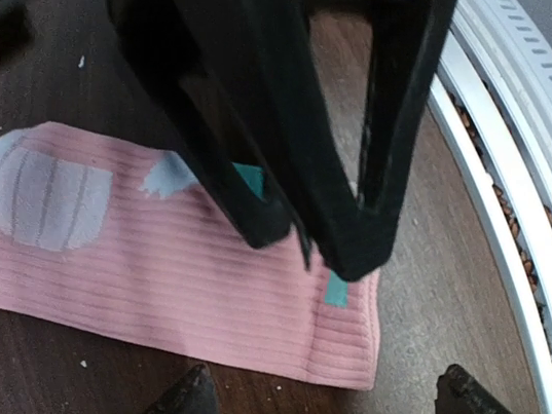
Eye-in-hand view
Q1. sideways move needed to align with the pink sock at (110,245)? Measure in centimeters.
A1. 8.9 cm to the left

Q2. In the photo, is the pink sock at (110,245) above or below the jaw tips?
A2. Above

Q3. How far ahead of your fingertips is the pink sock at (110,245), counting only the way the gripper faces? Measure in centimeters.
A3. Around 4.3 cm

